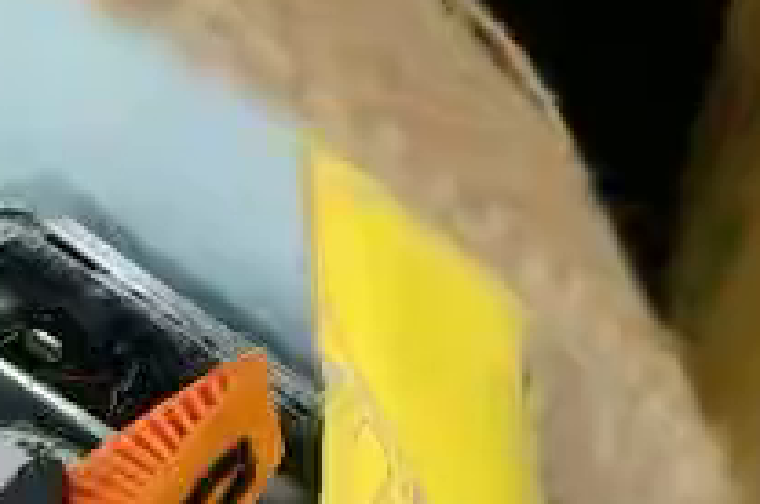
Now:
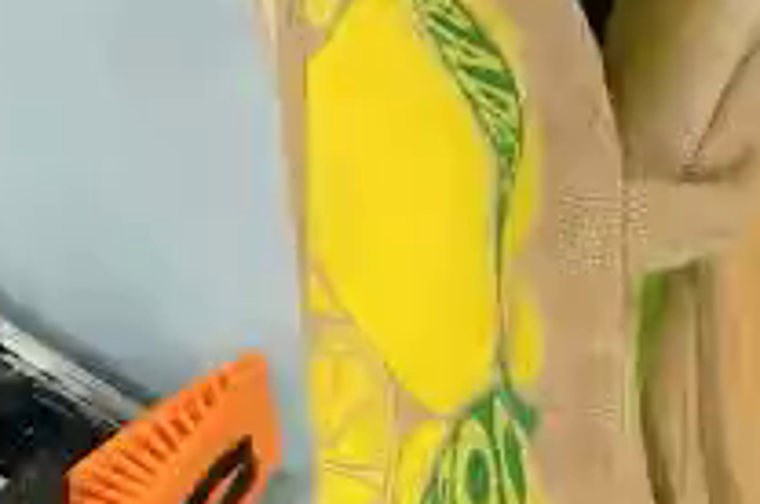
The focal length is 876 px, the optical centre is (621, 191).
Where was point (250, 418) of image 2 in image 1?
on the gripper
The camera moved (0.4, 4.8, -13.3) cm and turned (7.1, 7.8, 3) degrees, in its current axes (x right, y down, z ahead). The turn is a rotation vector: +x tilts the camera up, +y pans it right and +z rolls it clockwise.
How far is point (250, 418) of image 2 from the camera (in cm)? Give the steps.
In image 1: it moves with the camera, so can't triangulate
Depth ≈ 12.4 cm
